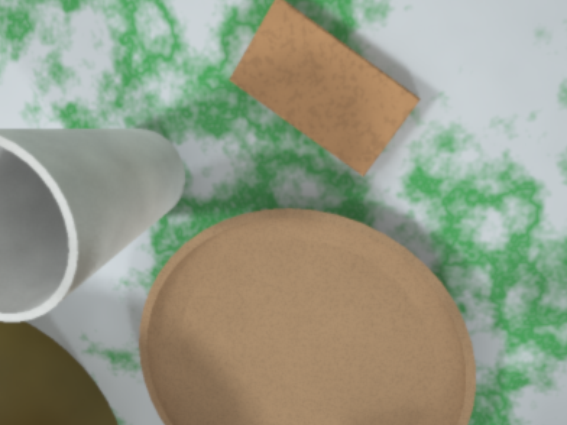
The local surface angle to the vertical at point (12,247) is 5 deg.
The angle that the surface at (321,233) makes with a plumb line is 58 deg.
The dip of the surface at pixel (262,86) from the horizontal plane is 0 deg.
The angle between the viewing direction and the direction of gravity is 19 deg.
